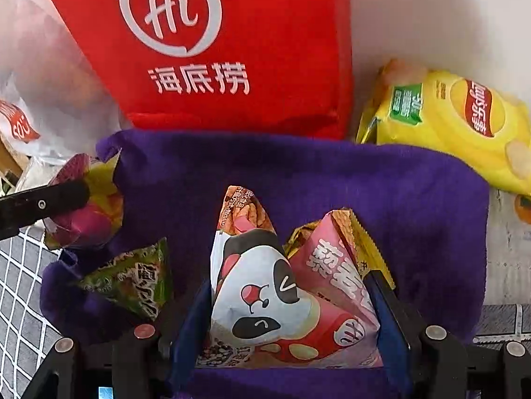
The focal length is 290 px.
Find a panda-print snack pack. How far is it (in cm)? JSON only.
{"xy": [304, 310], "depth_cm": 8.8}
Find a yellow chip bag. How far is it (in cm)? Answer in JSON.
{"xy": [453, 115], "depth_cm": 21.4}
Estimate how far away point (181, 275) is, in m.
0.214
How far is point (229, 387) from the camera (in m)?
0.160
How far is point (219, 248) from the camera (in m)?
0.102
